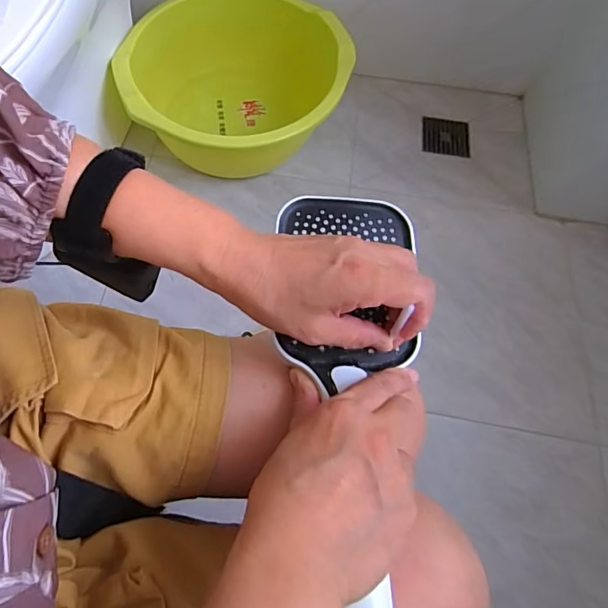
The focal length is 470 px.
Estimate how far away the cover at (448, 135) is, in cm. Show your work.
Edge pixels: (421, 137), (469, 137)
Physical span ~ 10.3 cm
Span in pixels = 469 - 421 = 48 px
Depth = focal length * physical span / span in pixels = 470 * 10.3 / 48 = 100.9 cm
